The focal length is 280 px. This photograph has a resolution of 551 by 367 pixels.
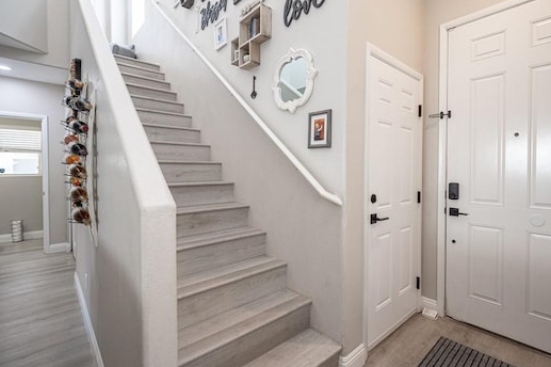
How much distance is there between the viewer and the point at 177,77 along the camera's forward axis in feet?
11.6

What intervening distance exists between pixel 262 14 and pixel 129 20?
4934mm

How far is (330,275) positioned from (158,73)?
3.58 metres

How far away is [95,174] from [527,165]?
2.82 metres

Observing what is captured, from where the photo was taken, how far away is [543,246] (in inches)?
72.6

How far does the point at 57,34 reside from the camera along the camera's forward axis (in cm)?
335

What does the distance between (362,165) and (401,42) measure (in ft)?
3.57

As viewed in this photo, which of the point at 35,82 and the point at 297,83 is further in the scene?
the point at 35,82

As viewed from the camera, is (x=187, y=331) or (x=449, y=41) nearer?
(x=187, y=331)

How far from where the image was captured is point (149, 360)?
3.16ft

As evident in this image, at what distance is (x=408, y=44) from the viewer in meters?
2.15

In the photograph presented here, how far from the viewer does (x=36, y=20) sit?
3.15 meters

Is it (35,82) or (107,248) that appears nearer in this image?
(107,248)

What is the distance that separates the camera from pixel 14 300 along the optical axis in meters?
2.86

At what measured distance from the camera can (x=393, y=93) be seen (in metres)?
2.02

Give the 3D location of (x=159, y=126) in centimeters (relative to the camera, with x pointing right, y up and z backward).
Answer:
(-115, 57, -280)

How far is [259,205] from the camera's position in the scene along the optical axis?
226cm

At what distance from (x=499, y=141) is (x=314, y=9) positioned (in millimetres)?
1646

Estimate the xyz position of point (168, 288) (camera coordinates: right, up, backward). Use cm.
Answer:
(-36, -35, -98)

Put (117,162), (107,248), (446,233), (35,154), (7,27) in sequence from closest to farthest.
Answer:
(117,162)
(107,248)
(446,233)
(7,27)
(35,154)

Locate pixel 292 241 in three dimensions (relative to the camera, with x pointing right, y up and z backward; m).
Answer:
(0.13, -0.41, -1.99)

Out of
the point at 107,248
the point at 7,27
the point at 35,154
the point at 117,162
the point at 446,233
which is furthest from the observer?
the point at 35,154

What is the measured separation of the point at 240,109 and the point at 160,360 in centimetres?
191
